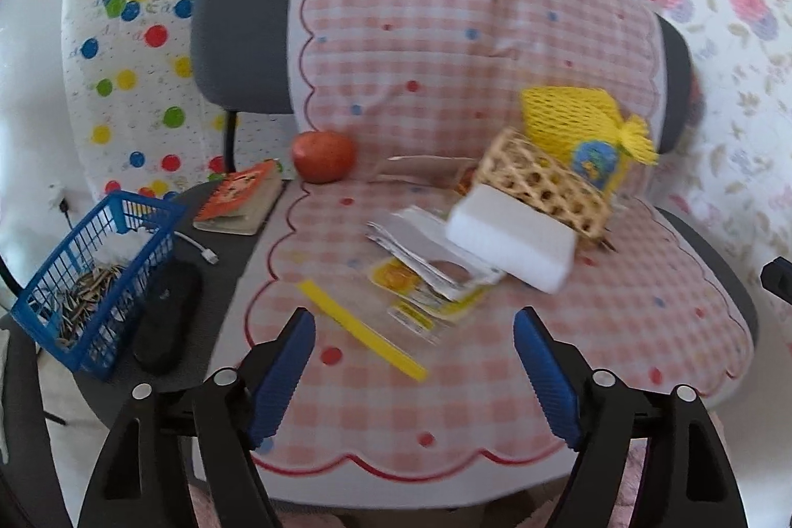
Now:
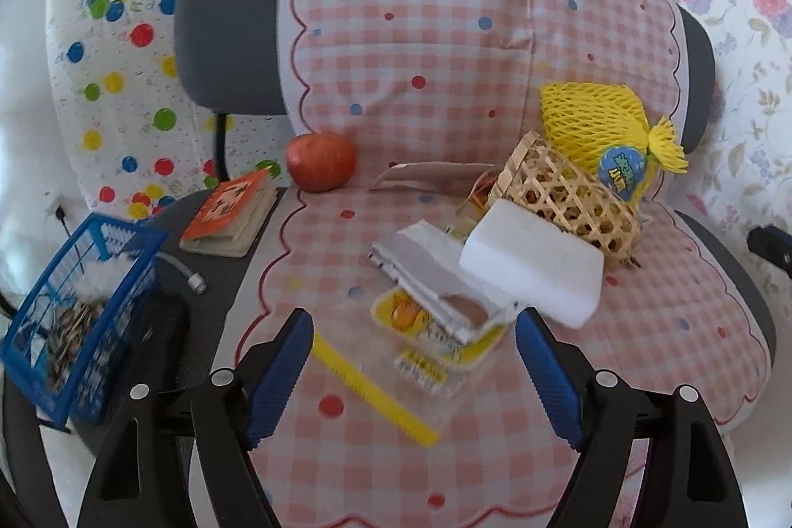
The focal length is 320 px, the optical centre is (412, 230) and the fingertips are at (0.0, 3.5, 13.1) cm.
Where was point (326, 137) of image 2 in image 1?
[329, 135]
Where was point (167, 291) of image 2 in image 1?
[182, 261]
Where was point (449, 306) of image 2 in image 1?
[436, 270]
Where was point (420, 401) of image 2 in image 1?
[411, 344]
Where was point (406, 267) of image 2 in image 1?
[400, 241]
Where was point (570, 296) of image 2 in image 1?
[543, 264]
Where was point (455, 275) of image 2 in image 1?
[442, 246]
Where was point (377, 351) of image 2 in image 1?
[373, 307]
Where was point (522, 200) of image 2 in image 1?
[501, 184]
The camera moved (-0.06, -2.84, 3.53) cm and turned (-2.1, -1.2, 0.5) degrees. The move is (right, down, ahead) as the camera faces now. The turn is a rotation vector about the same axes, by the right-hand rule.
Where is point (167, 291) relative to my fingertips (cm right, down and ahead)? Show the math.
In image 1: (182, 261)
Lens distortion: too large to triangulate
Depth ≈ 20.9 cm
Right of the camera ≈ -20.9 cm
Down from the camera ≈ 5.2 cm
From the fingertips = (right, down, depth) - fingertips = (-20.9, 5.2, 20.9) - (0.0, 3.5, 13.1) = (-20.9, 1.7, 7.8) cm
Would the fingertips close on that exact spot? no
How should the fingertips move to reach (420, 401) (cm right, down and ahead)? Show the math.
In image 1: (411, 344)
Lens distortion: too large to triangulate
Depth ≈ 15.3 cm
Right of the camera ≈ 0.4 cm
Down from the camera ≈ 9.1 cm
From the fingertips = (right, down, depth) - fingertips = (0.4, 9.1, 15.3) - (0.0, 3.5, 13.1) = (0.4, 5.6, 2.2) cm
Would the fingertips close on that exact spot? no
